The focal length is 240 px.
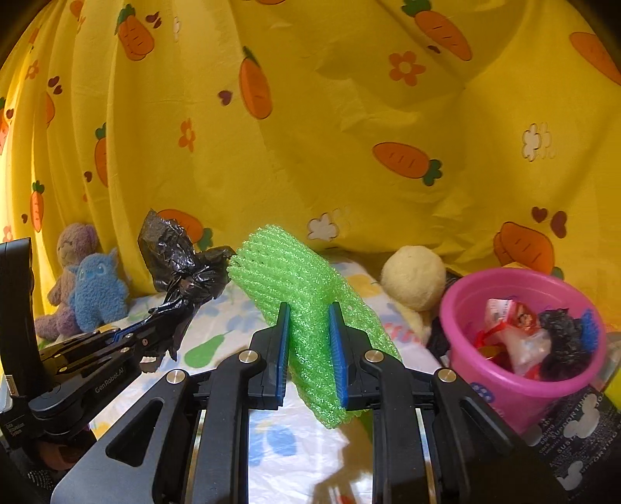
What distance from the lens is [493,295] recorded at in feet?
0.924

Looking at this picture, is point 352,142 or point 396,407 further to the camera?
point 352,142

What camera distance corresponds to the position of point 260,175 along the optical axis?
0.419 meters

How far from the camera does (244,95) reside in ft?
1.135

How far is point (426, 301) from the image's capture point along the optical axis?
0.425 m

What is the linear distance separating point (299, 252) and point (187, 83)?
469mm

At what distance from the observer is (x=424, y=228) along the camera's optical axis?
0.551 m

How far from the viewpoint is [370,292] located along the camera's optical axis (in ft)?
1.376

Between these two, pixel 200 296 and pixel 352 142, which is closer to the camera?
pixel 200 296

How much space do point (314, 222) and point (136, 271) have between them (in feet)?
1.483

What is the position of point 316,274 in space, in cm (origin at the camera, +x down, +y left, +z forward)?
(1.1, -0.4, 13.0)

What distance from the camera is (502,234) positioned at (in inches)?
14.64

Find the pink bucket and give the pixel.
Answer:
(516, 382)

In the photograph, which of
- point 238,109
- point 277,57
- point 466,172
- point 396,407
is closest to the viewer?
point 396,407

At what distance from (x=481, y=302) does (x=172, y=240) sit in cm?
40.3

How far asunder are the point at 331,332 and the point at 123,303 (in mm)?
610

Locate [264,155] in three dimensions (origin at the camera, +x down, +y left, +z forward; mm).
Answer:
(-175, 79, 397)

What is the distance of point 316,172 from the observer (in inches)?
17.86
